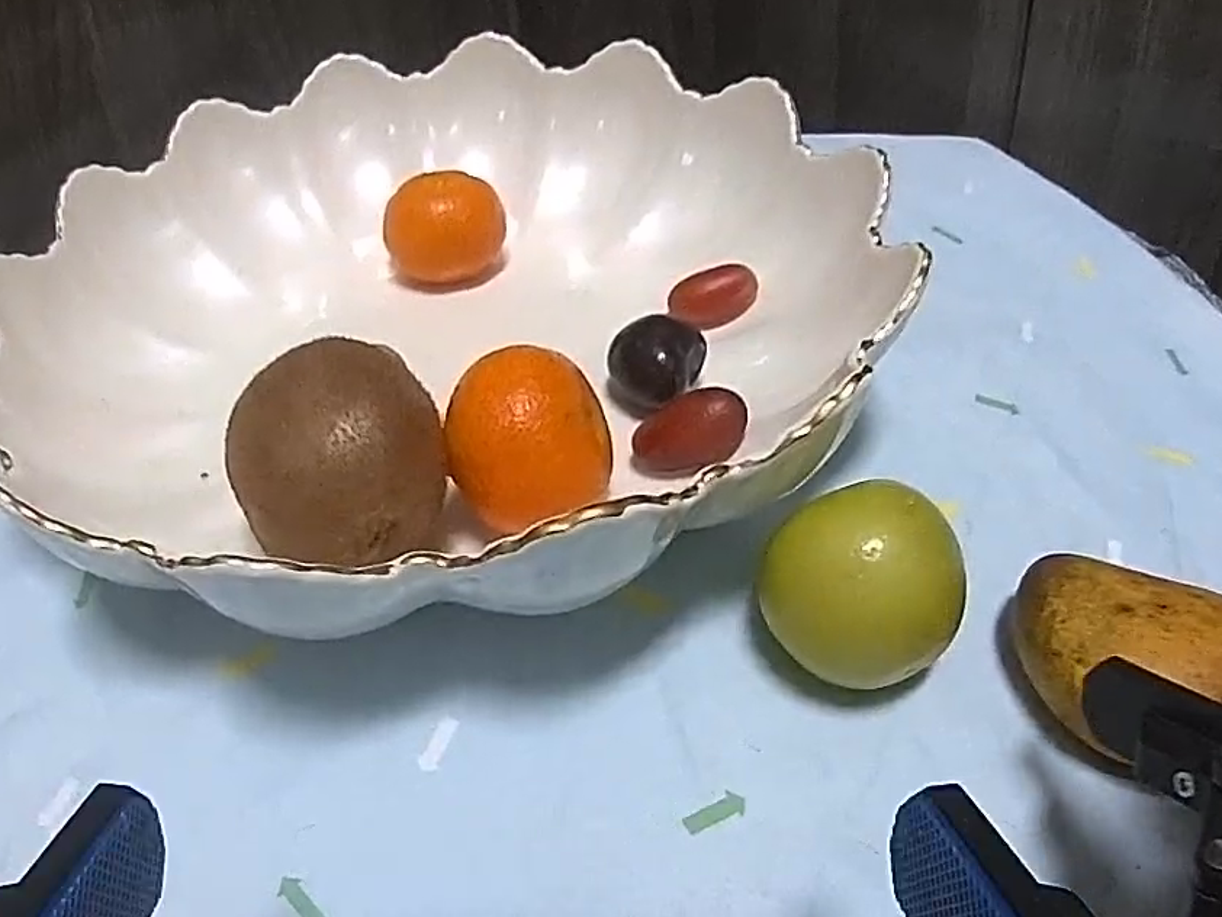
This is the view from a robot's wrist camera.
Query: Could you tell me the width of the smaller tangerine at (444, 222), in cm? A rough figure will do. Leave out the unit.
Result: 4
Query: quick check: the kiwi or the smaller tangerine at (444, 222) closer to cam?
Result: kiwi
